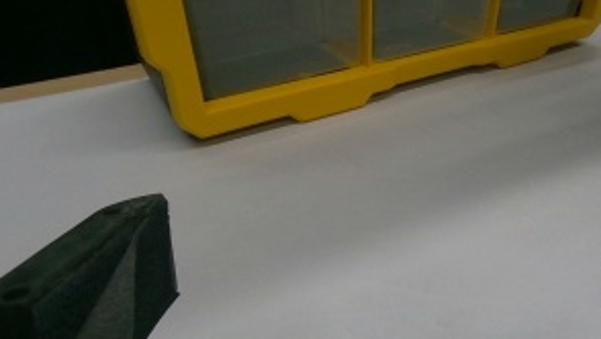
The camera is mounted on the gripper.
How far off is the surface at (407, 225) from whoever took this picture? 21.1 centimetres.
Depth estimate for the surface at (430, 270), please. 18.5 centimetres.
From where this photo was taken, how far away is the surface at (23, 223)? 23.5 centimetres.
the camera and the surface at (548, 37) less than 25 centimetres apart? Nope.
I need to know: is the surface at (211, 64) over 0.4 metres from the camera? Nope.
